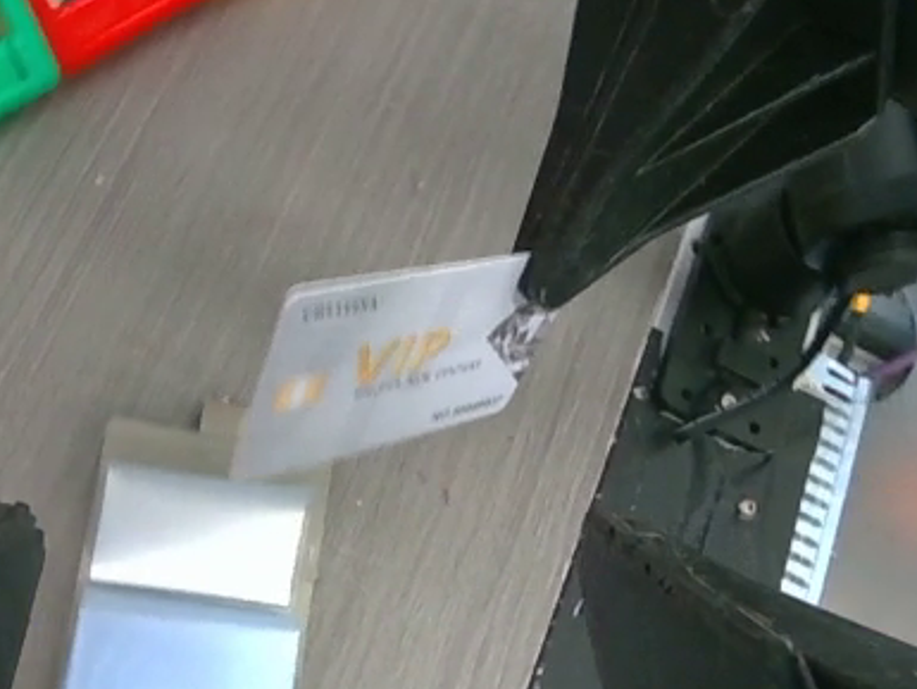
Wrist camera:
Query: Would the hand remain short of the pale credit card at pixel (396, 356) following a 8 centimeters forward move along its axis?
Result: No
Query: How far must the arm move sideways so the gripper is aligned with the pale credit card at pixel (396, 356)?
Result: Right by 1.9 centimeters
